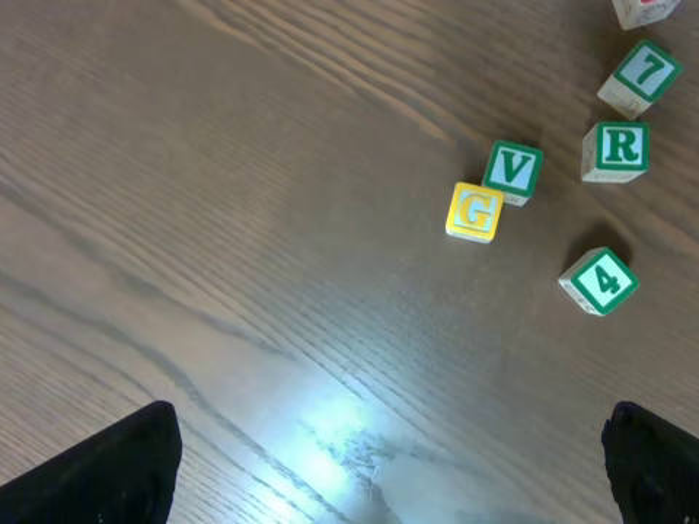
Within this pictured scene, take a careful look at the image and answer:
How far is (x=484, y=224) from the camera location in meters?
0.28

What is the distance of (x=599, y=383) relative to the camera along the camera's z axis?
0.29m

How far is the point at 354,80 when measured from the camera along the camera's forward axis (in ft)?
1.09

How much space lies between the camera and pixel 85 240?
36.8cm

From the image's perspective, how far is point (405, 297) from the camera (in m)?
0.32

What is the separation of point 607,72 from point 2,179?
0.45 m

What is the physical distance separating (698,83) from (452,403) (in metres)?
0.26

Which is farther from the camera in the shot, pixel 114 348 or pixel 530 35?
pixel 114 348

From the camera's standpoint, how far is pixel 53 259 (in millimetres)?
373

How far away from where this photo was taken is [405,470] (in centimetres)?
31.2

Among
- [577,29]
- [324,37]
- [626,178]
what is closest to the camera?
[626,178]

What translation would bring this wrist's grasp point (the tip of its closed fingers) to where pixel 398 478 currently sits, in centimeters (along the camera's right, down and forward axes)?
(2.6, 11.1, 21.8)

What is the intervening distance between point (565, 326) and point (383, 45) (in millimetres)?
228

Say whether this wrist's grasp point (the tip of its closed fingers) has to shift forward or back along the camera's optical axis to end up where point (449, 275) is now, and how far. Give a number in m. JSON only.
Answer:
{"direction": "forward", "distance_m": 0.218}

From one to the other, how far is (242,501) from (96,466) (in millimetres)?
294

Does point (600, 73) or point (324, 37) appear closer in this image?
point (600, 73)

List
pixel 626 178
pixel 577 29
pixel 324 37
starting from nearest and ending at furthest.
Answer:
pixel 626 178, pixel 577 29, pixel 324 37

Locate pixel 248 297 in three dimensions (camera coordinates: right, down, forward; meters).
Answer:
(-0.070, 0.025, 0.340)

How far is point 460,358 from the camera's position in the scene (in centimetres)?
30.8

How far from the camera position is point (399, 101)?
1.068ft

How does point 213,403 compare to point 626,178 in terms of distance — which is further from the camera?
point 213,403

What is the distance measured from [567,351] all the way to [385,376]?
0.12 metres

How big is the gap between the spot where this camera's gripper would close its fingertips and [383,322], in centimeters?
22.6

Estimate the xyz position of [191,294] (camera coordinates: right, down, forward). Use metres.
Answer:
(-0.112, 0.024, 0.349)

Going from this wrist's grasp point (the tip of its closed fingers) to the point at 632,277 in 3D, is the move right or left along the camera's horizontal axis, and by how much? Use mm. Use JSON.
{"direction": "right", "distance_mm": 158}

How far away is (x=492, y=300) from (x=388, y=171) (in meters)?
0.11

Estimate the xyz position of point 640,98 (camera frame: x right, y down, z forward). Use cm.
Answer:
(17.2, -9.7, 26.6)
